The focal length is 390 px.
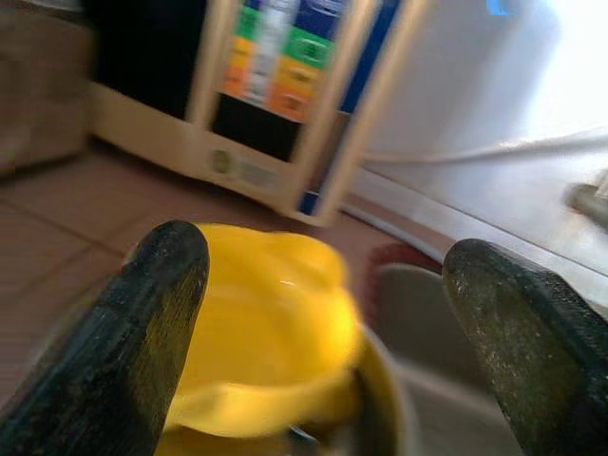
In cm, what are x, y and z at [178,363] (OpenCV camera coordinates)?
(-2.7, 2.8, 7.9)

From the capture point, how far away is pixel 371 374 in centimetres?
19.9

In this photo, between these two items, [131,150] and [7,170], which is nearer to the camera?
[7,170]

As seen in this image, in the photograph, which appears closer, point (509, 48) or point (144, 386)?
point (144, 386)

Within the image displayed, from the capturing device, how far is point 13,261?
209 mm

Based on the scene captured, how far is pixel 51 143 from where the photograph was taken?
0.877 feet

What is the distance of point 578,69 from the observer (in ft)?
1.245

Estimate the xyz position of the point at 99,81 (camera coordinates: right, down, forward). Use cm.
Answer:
(-15.9, -11.3, 29.1)

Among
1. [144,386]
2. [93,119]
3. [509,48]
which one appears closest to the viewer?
[144,386]

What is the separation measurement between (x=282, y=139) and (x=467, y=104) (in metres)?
0.235

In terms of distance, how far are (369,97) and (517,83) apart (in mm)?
221

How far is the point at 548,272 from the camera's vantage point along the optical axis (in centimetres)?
7.5

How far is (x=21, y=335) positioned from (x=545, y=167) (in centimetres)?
48.1

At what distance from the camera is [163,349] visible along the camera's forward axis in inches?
2.73

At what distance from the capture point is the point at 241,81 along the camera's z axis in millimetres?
272

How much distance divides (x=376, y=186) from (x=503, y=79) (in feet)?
0.569

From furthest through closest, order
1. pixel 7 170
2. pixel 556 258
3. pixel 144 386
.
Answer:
pixel 556 258 → pixel 7 170 → pixel 144 386

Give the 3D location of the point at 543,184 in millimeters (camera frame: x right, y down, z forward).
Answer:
(267, -49, 428)

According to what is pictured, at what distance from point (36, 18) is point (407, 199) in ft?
1.247

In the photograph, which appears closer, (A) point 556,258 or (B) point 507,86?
(B) point 507,86

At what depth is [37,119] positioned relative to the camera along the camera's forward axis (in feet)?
0.813

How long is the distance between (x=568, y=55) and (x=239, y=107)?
334mm

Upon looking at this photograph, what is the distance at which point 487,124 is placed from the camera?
413mm
